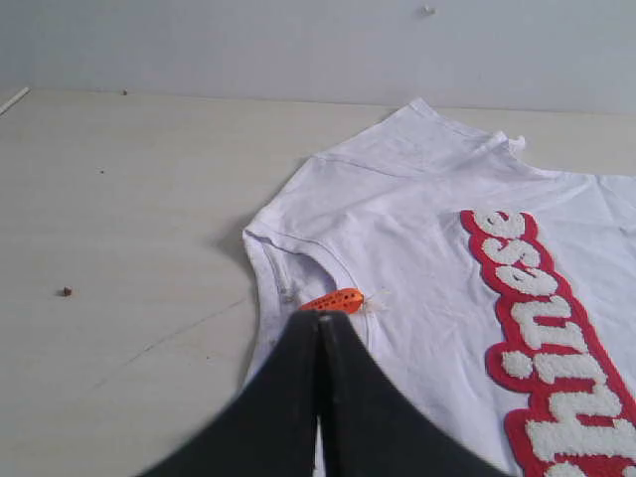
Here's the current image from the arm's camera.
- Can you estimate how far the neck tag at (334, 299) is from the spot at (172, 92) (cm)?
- It's about 43.6 cm.
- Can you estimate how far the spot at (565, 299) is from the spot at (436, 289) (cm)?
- It's about 9.7 cm.
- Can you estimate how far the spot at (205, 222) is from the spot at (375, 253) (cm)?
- It's about 15.4 cm.
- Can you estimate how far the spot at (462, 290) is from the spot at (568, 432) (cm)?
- It's about 12.1 cm.
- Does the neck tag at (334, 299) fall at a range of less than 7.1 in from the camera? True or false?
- false
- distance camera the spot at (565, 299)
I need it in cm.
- I'd estimate 37.7 cm.
